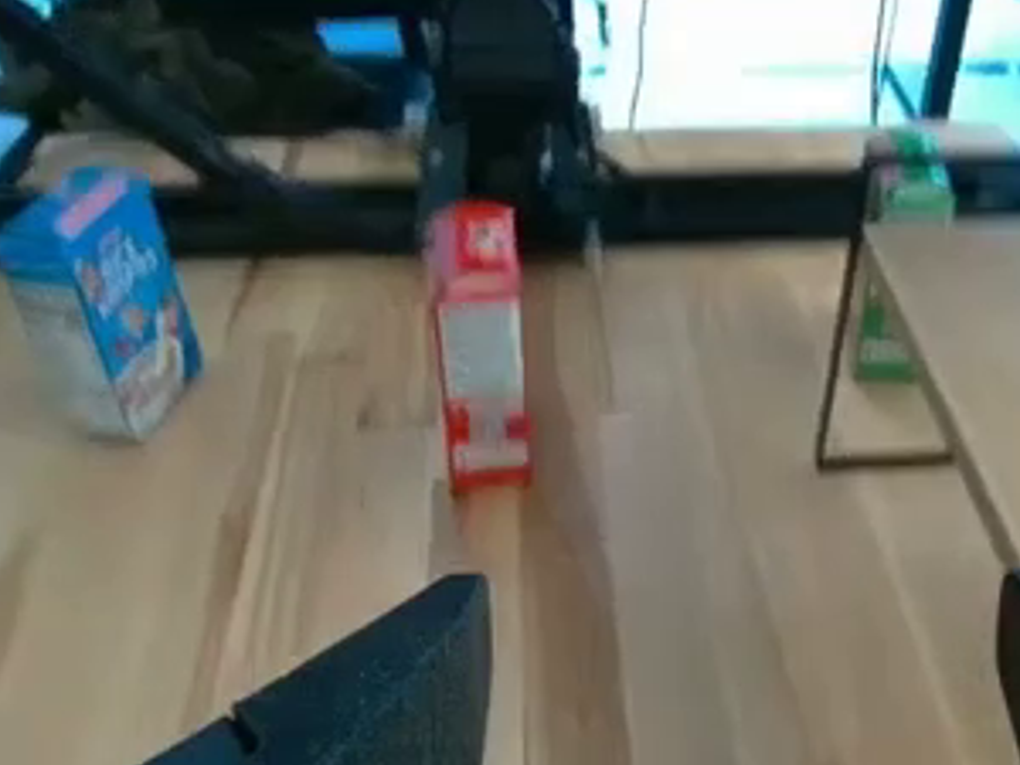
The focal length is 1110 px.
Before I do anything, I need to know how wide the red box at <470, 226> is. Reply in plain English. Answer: Around 39 millimetres, I'd say.
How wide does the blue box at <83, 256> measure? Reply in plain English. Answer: Close to 79 millimetres.
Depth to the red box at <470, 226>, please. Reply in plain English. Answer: 527 millimetres or so.
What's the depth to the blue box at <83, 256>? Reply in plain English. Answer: It's about 528 millimetres away.
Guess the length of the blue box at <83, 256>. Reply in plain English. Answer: 134 millimetres or so.
